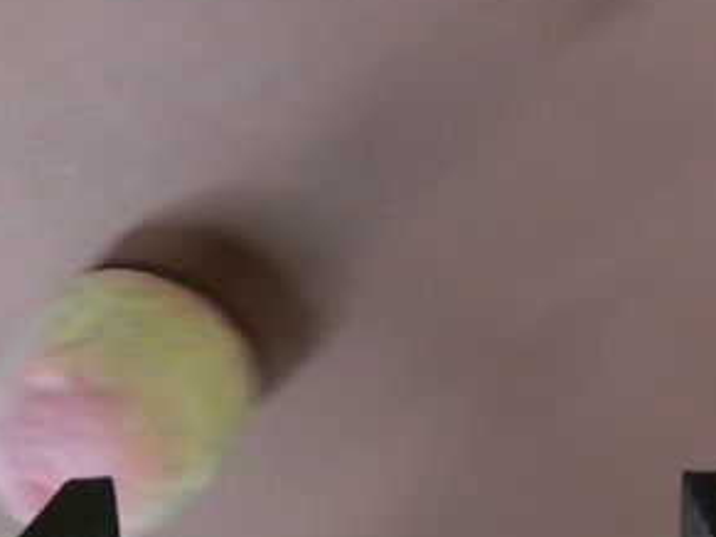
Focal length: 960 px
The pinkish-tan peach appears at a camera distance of 25.0 centimeters.
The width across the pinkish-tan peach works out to 7.8 centimeters.
